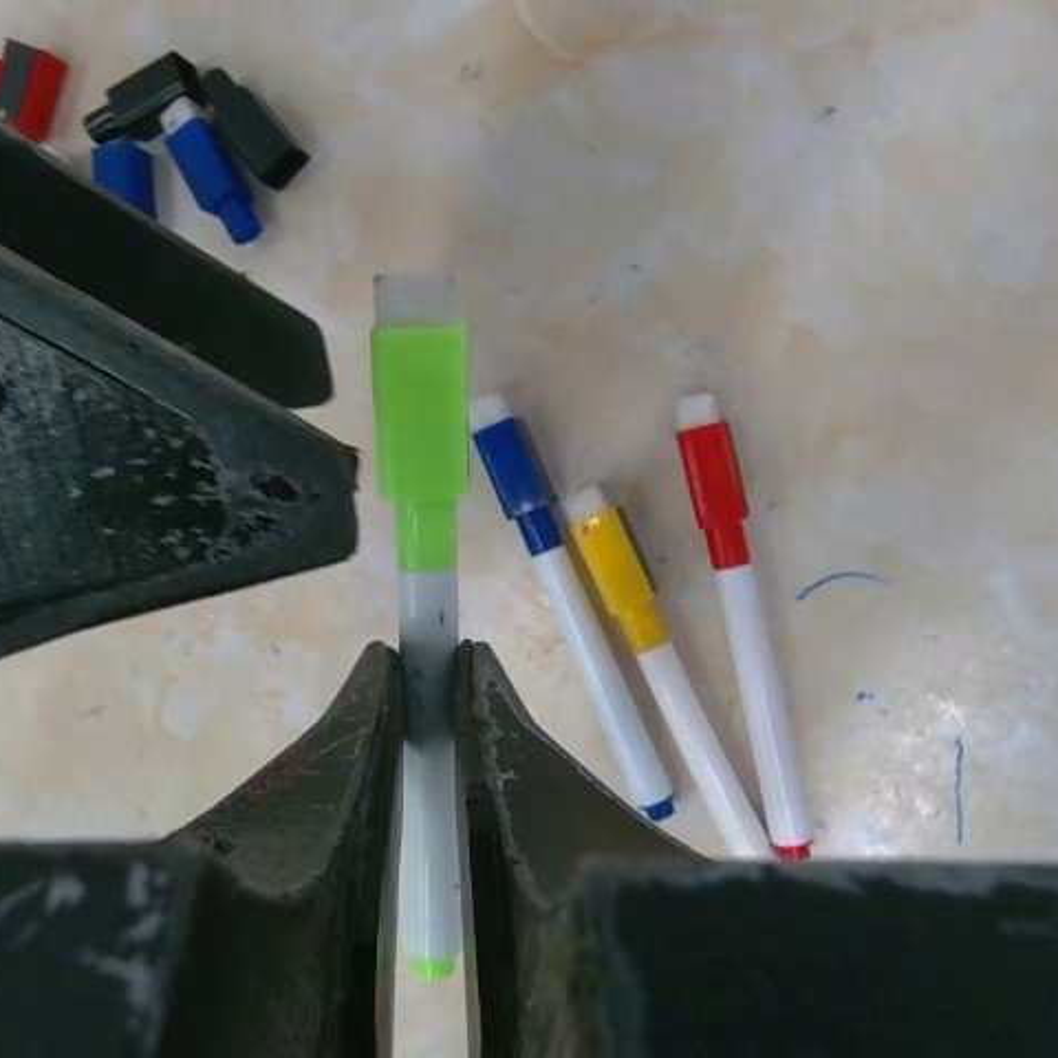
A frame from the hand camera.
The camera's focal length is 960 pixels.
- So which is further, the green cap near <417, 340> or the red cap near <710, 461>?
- the red cap
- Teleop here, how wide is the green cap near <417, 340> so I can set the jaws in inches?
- around 0.5 inches
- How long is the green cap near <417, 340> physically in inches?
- around 1.6 inches
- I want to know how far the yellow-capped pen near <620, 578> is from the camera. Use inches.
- around 8.9 inches
